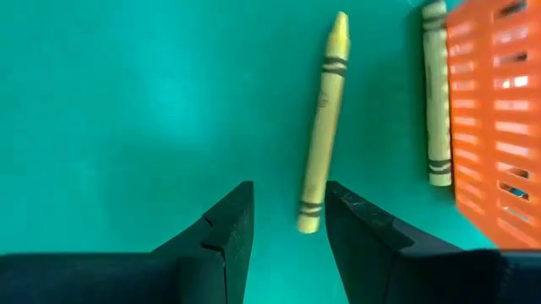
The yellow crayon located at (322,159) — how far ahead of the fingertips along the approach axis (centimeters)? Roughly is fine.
1 cm
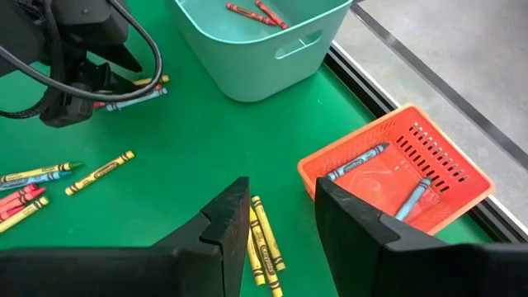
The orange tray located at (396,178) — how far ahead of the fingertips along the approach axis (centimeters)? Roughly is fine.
17 cm
